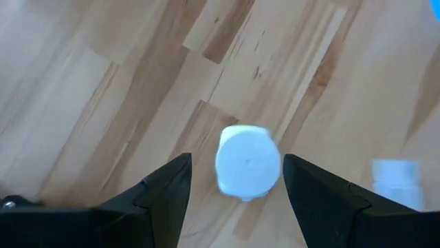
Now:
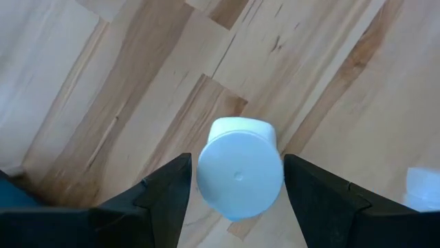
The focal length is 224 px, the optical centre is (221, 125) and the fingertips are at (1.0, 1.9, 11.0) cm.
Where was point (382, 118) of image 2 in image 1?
[346, 123]
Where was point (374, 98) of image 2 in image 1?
[337, 108]
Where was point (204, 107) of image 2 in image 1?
[204, 126]
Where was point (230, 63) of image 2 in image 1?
[222, 89]
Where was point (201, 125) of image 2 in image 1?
[202, 141]
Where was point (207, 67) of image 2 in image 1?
[204, 94]
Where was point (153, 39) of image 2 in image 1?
[157, 75]
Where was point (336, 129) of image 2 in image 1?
[312, 136]
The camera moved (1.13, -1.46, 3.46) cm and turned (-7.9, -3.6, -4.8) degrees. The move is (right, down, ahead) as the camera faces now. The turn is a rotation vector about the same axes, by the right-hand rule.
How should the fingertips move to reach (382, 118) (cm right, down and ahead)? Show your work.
Match in image 1: (346, 123)
Lens distortion: small
With the camera's turn undone = (346, 123) rotated by (7.9, 3.6, 4.8) degrees = (367, 103)
Parallax in x = 367 - 382 = -15 px
Pixels from centre = 367 - 221 = 146 px
Depth = (focal length * move right - pixels from centre * move ahead) / parallax = (224 * 1.13 - 146 * 3.46) / (-15) = (253.12 - 505.16) / (-15) = -252.04 / (-15) = 16.8 cm
Right of the camera: about 12.3 cm
Down from the camera: about -0.6 cm
Offset = (right, down, depth) - fingertips = (12.3, -0.6, 16.8) - (1.0, 1.9, 11.0) = (11.3, -2.5, 5.8) cm
Is that point where the fingertips would close? no
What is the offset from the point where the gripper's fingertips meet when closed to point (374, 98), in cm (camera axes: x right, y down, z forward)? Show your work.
Match in image 1: (337, 108)
Lens distortion: small
With the camera's turn undone = (337, 108) rotated by (7.9, 3.6, 4.8) degrees = (360, 86)
Parallax in x = 360 - 374 = -14 px
Pixels from centre = 360 - 221 = 139 px
Depth = (focal length * move right - pixels from centre * move ahead) / parallax = (224 * 1.13 - 139 * 3.46) / (-14) = (253.12 - 480.94) / (-14) = -227.82 / (-14) = 16.3 cm
Right of the camera: about 11.3 cm
Down from the camera: about -2.0 cm
Offset = (right, down, depth) - fingertips = (11.3, -2.0, 16.3) - (1.0, 1.9, 11.0) = (10.3, -3.9, 5.3) cm
Is that point where the fingertips would close? no
